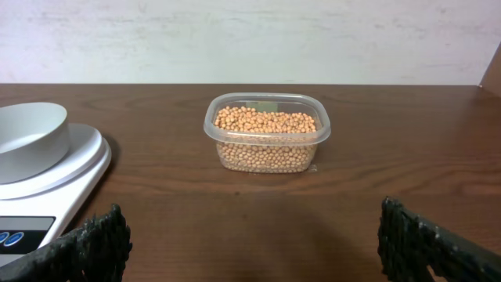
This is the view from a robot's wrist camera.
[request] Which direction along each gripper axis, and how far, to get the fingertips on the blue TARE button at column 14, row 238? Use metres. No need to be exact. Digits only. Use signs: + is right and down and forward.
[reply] [-0.22, 0.11, 0.11]
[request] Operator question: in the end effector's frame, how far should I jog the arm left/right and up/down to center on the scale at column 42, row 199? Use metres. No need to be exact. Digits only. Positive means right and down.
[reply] [-0.23, 0.10]
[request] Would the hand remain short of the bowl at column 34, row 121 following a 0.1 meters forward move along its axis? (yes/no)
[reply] Yes
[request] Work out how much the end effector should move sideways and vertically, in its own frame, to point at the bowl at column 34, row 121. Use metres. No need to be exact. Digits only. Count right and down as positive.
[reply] [-0.28, 0.05]
